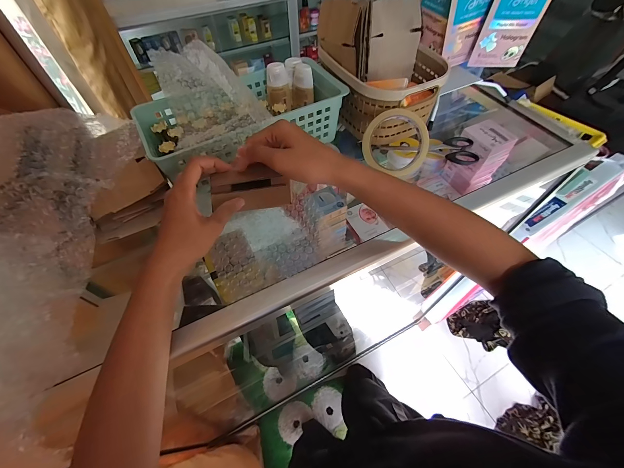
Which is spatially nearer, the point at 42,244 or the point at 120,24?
the point at 42,244

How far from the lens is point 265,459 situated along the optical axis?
101.6 cm

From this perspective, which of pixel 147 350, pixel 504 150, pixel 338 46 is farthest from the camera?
pixel 504 150

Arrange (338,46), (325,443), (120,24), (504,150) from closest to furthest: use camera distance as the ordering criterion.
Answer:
(338,46) < (504,150) < (325,443) < (120,24)

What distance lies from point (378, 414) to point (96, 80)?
1.20 meters

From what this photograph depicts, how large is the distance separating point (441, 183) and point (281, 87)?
42.9 cm

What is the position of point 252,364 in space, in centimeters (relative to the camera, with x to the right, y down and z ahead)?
(-25.3, 55.2, 116.0)

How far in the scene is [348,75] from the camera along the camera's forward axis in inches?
16.22

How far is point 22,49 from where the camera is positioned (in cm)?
39.7

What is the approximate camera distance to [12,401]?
252mm

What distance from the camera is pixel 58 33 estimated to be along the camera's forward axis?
75.9 cm

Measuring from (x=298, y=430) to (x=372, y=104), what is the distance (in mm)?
1153

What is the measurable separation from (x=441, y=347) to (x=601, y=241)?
1.12m

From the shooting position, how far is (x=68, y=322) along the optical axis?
276mm

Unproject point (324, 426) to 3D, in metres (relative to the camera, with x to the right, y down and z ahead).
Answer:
(0.047, 0.742, 1.056)

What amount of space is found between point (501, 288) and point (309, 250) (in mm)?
209

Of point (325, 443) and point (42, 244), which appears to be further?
point (325, 443)

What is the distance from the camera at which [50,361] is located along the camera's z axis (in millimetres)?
265

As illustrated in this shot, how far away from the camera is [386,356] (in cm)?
124.8

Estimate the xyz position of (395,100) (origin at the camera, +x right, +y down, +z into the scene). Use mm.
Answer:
(119, -189, 388)

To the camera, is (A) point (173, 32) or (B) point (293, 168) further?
(A) point (173, 32)

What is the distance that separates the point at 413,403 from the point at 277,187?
3.995 feet

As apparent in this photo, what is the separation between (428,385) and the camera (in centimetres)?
118.9
